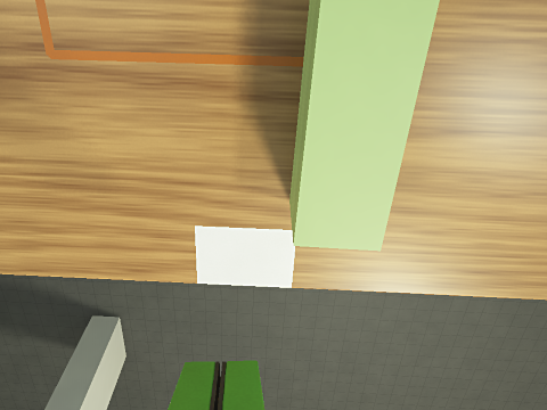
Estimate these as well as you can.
Taking depth into account, the point at (352, 75) and the point at (443, 187) are three inches apart.
The photo places the point at (443, 187) at a depth of eight inches.
Subtracting the depth of the point at (505, 161) from that of the point at (24, 371) gives forty-seven inches.
